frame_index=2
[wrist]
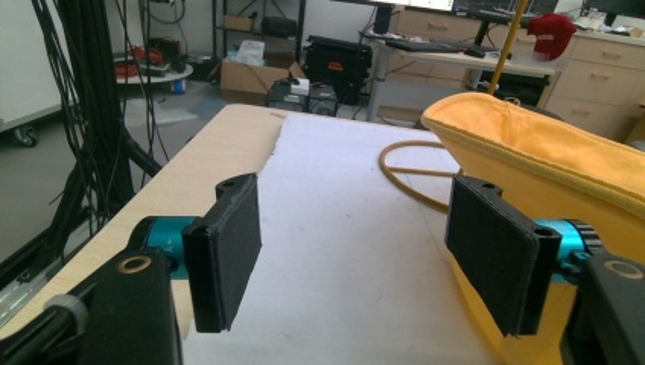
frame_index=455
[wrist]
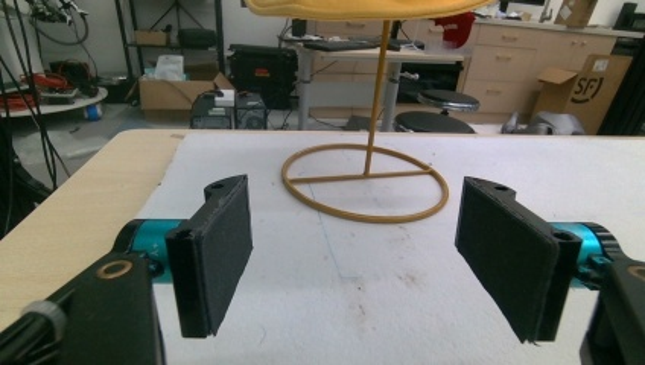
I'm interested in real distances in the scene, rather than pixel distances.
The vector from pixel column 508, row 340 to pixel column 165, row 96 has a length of 250.0cm.
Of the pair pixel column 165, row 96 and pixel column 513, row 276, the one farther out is pixel column 165, row 96.
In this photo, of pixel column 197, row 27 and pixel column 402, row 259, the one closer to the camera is pixel column 402, row 259.
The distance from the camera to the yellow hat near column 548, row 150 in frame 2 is 24.3cm.
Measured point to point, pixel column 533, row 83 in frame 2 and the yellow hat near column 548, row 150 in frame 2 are 291.0cm apart.
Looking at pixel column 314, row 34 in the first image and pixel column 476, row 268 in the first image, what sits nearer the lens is pixel column 476, row 268 in the first image.
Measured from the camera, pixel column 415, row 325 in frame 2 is 16.9cm away.
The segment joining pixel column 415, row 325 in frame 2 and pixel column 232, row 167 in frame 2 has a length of 22.5cm.
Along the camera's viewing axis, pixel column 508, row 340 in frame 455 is 17.1cm out.
